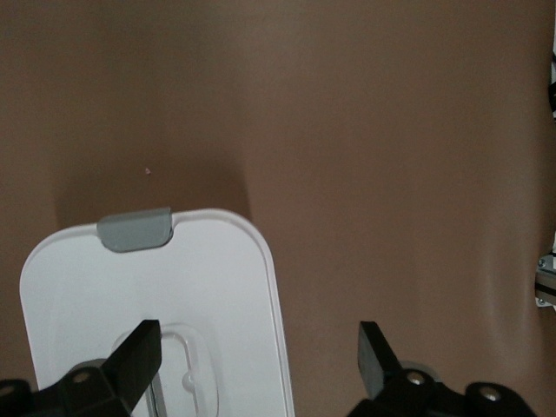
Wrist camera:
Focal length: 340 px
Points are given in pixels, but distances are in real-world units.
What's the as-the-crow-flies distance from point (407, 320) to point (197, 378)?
The distance is about 32.2 centimeters.

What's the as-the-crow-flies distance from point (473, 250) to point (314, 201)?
The distance is about 25.3 centimeters.

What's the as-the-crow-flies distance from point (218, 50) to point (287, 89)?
The distance is about 10.5 centimeters.

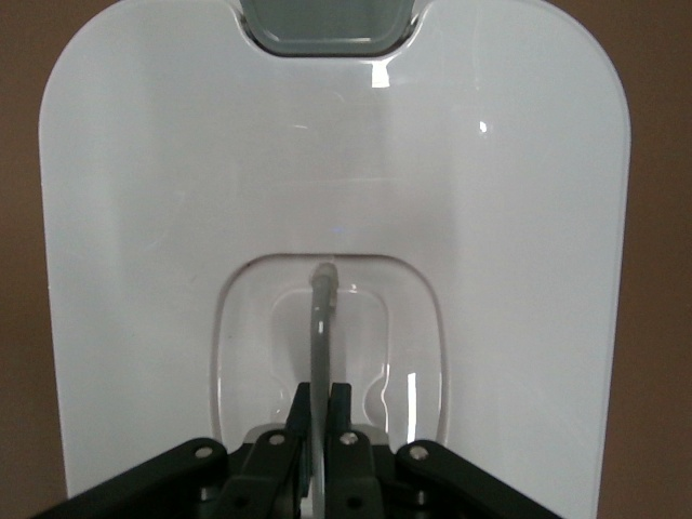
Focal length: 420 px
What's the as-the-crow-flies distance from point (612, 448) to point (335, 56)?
The distance is about 42.5 centimeters.

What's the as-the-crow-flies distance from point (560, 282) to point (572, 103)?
The distance is about 6.9 centimeters.

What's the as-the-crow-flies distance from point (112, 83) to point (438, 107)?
The distance is about 12.4 centimeters.

